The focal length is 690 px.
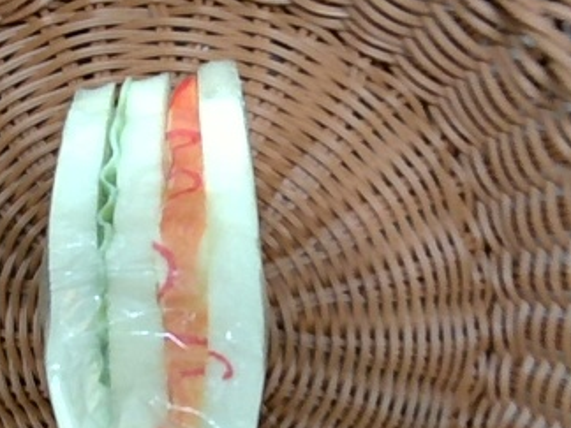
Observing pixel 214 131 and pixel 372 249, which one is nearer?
pixel 214 131

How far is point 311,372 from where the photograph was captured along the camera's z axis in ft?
0.765

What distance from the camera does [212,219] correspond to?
0.509 ft

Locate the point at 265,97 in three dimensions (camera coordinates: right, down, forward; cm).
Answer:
(-0.7, -3.6, 22.2)

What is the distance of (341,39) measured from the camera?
0.223 metres

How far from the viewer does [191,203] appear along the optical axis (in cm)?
15.6

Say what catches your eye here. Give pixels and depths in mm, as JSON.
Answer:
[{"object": "basket", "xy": [485, 196], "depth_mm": 230}, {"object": "sandwich", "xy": [159, 374], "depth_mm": 140}]

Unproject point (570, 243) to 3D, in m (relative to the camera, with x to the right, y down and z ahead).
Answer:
(0.082, 0.009, 0.209)

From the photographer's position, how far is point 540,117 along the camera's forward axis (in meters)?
0.201

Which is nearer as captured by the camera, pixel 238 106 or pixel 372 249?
pixel 238 106

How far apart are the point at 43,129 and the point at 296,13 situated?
0.088 m

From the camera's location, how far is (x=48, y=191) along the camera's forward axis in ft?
0.719

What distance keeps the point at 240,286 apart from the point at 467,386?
12.1cm

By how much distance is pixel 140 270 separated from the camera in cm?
14.8

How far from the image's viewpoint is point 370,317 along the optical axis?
23.1 centimetres

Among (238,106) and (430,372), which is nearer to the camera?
(238,106)

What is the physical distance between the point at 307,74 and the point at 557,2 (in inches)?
2.87

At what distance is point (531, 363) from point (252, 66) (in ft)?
0.428
